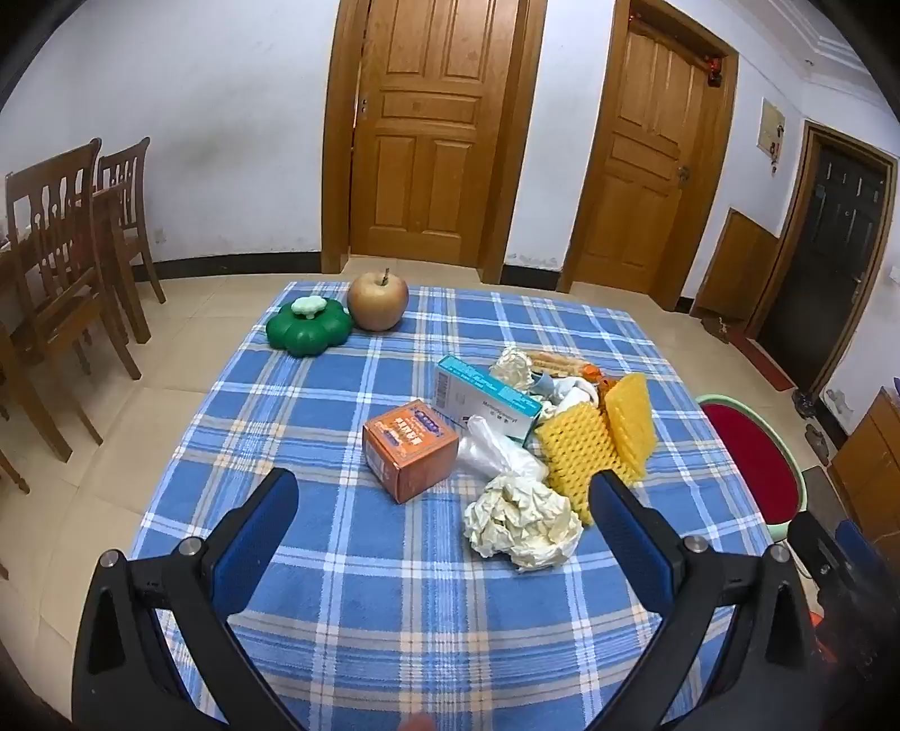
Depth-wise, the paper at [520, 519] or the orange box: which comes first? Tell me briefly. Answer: Pretty sure it's the paper.
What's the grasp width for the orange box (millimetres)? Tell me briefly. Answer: I'd say 59 mm.
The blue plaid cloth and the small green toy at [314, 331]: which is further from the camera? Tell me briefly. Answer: The small green toy is the more distant one.
